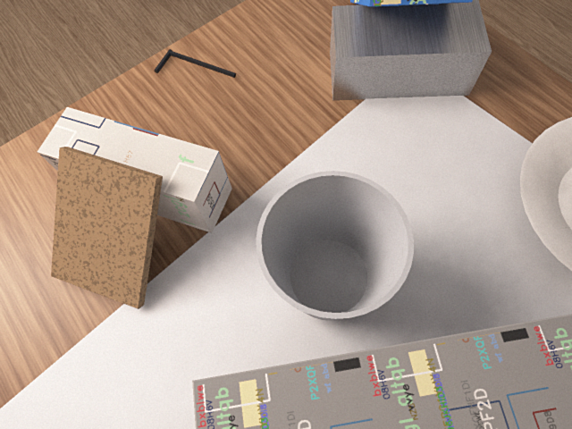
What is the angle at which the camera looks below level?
66°
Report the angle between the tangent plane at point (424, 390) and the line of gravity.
90°
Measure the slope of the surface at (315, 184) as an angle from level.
80°
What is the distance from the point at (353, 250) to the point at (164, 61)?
24.5 cm
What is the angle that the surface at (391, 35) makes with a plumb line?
90°
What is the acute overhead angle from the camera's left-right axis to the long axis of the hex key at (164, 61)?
25°
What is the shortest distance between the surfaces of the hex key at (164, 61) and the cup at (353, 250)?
16.7 cm
